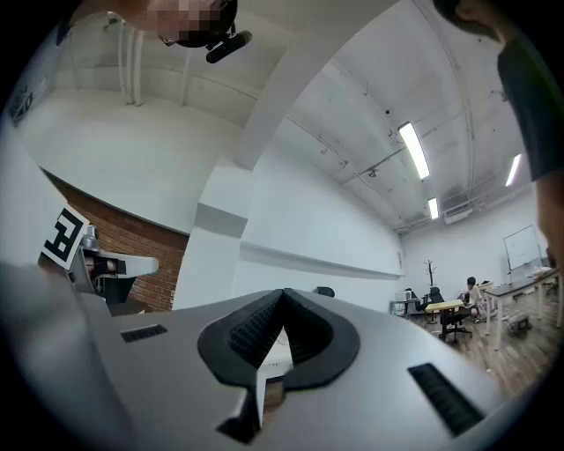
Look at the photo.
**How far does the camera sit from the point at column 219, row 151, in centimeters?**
From the viewpoint of this photo, the point at column 219, row 151 is 138.4 centimeters away.

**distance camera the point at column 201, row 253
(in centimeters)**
Measured from the camera, the point at column 201, row 253 is 92.4 centimeters away.

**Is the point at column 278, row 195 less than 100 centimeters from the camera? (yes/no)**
No

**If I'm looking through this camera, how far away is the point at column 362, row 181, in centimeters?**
From where the picture was taken, the point at column 362, row 181 is about 233.0 centimeters away.

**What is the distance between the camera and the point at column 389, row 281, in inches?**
In camera coordinates, the point at column 389, row 281 has a depth of 118.8 inches.

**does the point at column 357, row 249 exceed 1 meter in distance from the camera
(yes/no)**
Yes

